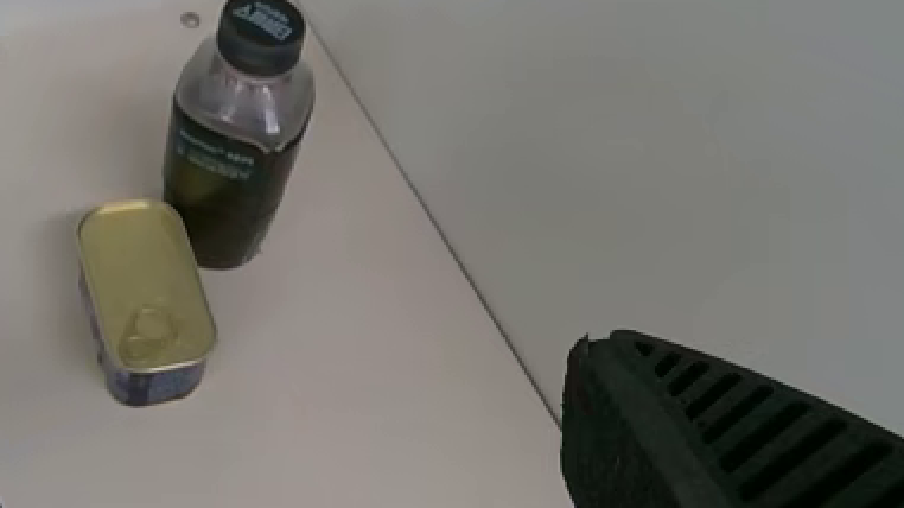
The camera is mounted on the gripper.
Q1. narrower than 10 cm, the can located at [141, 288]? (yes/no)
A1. Yes

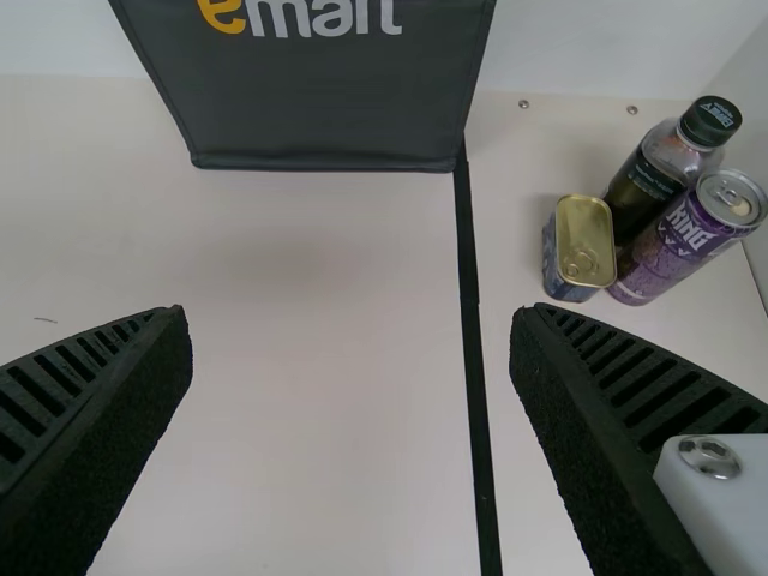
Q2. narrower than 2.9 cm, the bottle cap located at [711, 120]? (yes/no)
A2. No

